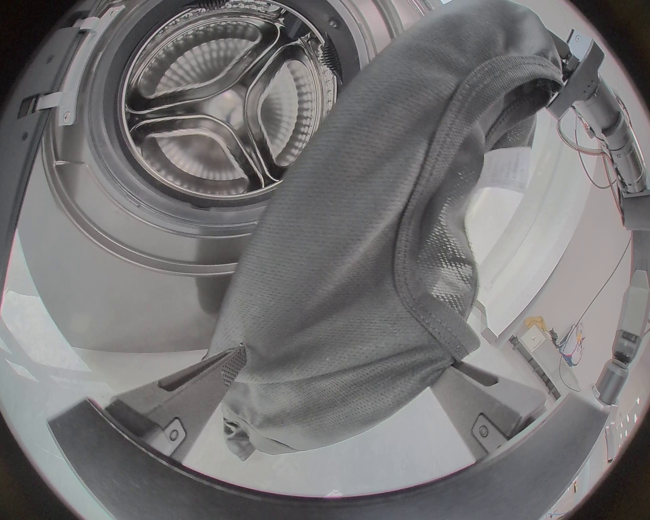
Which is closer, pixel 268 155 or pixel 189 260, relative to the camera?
pixel 189 260

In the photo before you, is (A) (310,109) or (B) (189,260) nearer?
(B) (189,260)

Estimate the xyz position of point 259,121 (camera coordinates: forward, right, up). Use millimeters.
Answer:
(349, -161, 341)

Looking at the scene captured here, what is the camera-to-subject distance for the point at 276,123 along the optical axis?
0.38m

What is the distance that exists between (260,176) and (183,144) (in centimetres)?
21.8

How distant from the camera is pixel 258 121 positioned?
0.35 metres

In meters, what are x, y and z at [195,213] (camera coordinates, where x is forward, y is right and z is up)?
(0.173, -0.150, 0.054)

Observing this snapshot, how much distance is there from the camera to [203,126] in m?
0.29

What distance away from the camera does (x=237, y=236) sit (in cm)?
21.9

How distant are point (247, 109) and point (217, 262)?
375 mm

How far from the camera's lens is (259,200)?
251 mm

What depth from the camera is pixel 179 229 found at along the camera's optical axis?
0.17 metres

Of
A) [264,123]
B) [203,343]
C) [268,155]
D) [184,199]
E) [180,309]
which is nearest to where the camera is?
[184,199]

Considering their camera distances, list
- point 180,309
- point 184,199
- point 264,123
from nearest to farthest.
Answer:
point 184,199 < point 180,309 < point 264,123

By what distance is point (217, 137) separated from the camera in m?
0.33

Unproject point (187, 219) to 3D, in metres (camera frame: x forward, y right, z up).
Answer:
(0.167, -0.158, 0.046)

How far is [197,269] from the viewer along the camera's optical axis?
0.689 feet

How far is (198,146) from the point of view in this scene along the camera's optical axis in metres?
0.32

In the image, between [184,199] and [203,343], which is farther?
[203,343]

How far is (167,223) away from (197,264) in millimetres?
71

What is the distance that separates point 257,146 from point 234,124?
8.1 centimetres

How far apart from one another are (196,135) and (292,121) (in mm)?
252

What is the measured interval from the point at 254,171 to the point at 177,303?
1.243 ft
